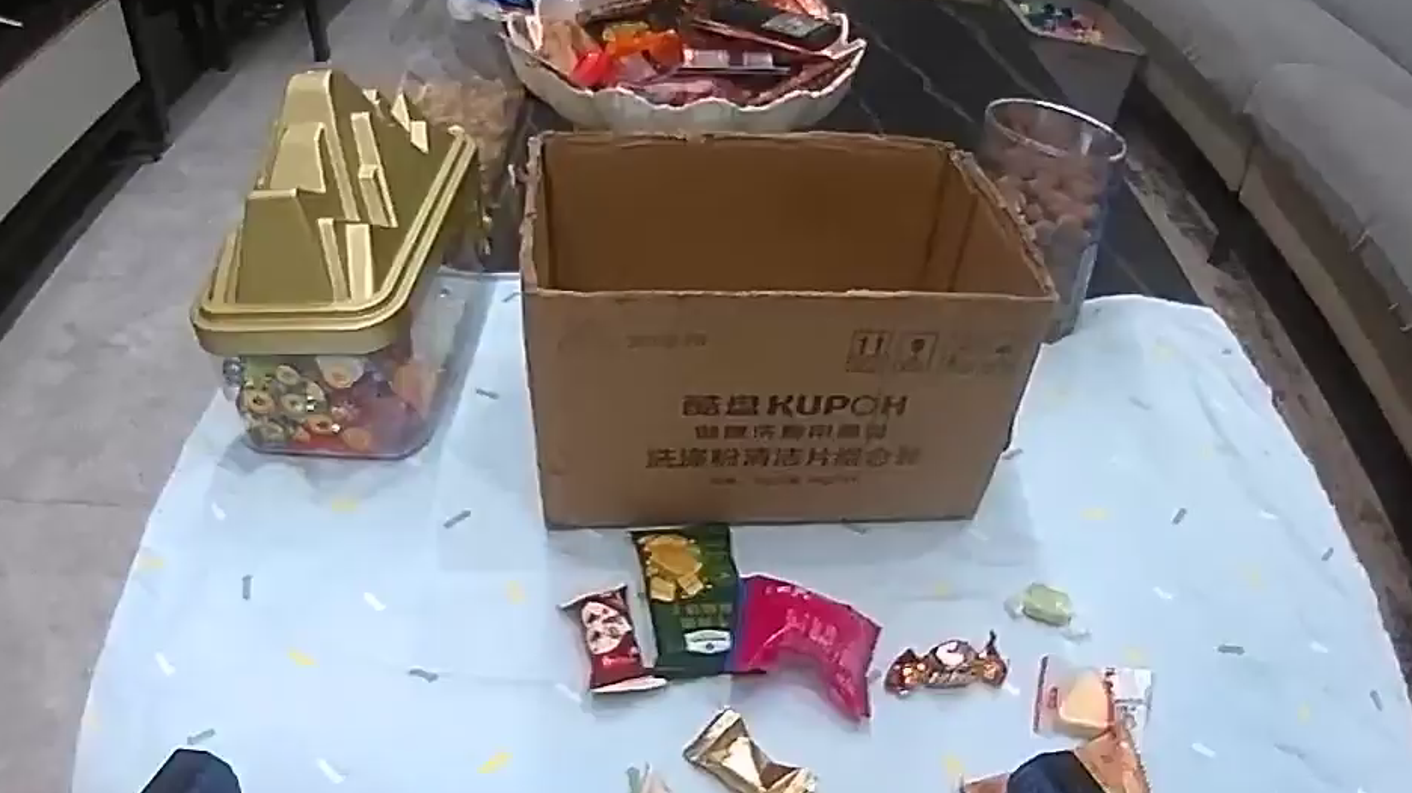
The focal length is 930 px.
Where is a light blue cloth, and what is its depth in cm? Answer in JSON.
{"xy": [362, 557], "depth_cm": 47.1}
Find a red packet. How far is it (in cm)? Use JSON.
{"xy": [607, 644], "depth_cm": 41.6}
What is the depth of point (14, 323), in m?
1.319
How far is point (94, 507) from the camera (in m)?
1.052
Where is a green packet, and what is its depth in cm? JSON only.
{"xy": [685, 597], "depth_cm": 43.7}
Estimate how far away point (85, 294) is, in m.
1.358
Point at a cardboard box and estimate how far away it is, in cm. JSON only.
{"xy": [771, 362], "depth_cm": 39.3}
